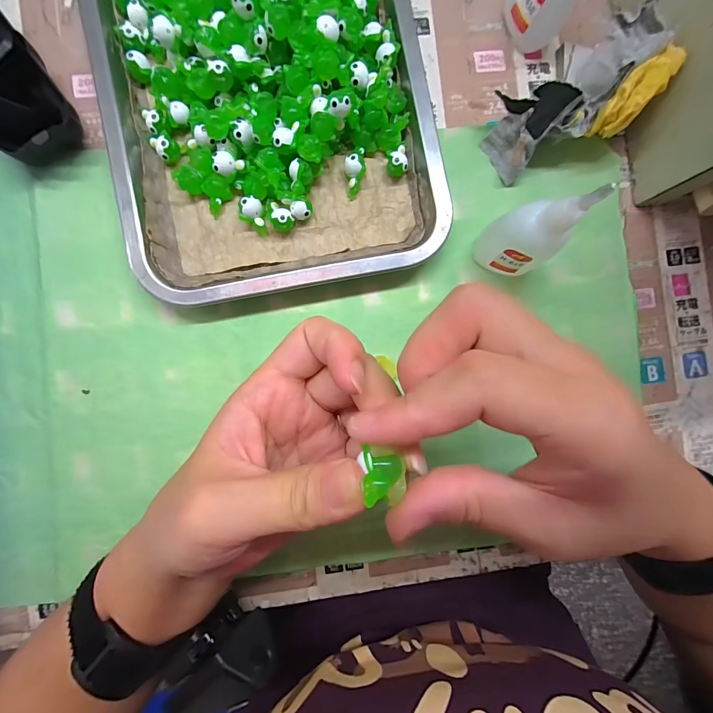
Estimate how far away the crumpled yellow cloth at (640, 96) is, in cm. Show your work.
Endpoints: (590, 137), (681, 47)
Physical size ≈ 8.2 cm
Apparent size = √((681 - 590)² + (137 - 47)²) = 128 px
Focal length ≈ 340 px
Depth = focal length · physical size / apparent size = 340 · 8.2 / 128 = 21.8 cm
